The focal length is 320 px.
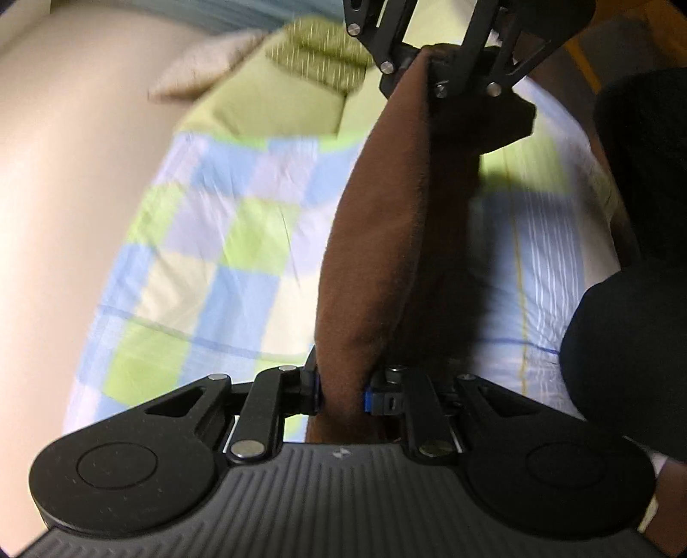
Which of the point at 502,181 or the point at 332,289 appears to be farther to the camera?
the point at 502,181

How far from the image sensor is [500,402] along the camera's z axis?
3.11 inches

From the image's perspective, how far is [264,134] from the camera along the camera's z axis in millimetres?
806

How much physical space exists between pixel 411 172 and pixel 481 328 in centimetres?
15.8

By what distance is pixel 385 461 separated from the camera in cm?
5.7

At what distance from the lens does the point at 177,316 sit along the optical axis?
57.3 centimetres

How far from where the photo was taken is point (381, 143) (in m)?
0.120

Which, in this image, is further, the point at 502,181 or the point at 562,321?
the point at 502,181

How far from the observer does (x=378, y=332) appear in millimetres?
107

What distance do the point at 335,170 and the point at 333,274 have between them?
0.631 m

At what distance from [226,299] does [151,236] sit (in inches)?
9.32

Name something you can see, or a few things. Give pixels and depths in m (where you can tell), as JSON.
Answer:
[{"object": "brown garment", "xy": [378, 240], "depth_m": 0.113}, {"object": "beige wall", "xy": [64, 193]}]

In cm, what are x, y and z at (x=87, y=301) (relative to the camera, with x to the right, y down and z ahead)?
(-73.0, 5.4, 68.9)

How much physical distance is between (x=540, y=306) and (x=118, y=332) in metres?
0.683

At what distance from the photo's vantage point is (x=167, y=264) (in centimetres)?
60.4

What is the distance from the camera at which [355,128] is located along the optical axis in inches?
32.65

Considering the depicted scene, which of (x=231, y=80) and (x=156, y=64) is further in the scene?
(x=156, y=64)

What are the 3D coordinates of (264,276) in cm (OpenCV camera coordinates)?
(-16.5, -1.4, 64.4)
